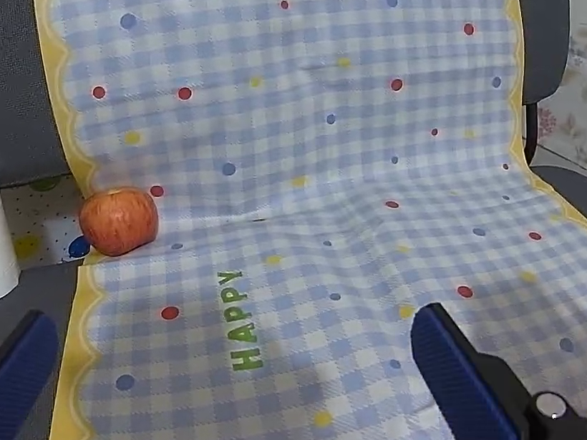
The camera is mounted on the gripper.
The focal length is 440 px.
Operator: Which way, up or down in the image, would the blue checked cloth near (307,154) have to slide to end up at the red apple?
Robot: down
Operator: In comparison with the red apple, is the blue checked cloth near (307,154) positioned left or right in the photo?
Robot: right
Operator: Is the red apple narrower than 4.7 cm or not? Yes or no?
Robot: no
